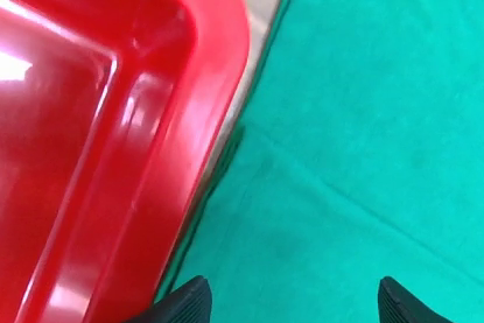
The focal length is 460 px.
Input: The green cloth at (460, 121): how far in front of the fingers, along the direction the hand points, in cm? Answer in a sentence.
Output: Projected onto the approach axis, the distance from the fingertips to the green cloth at (460, 121) comes to 12.5 cm.
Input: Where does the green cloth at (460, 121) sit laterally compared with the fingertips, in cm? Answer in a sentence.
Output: Relative to the jaws, the side-to-side position of the green cloth at (460, 121) is 8.9 cm right.
